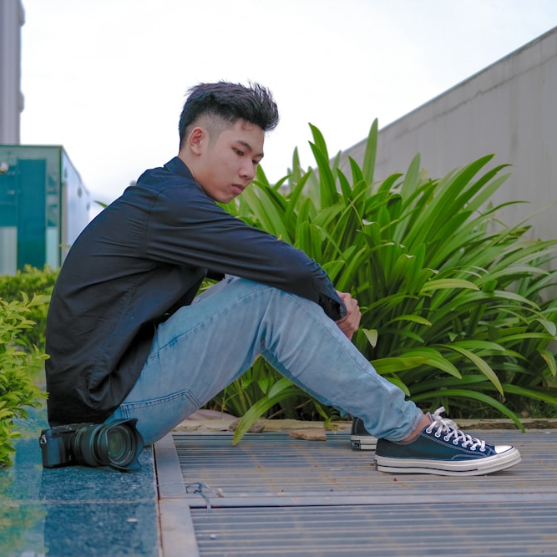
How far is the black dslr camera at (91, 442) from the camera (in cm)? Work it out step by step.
Endpoints: (40, 449), (143, 444)
True size ~ 24.0 cm
Apparent size = sqrt((143 - 40)**2 + (449 - 444)**2) = 103 px
Focal length ~ 800 px
Distance = focal length * true size / apparent size = 800 * 24.0 / 103 = 186.4 cm
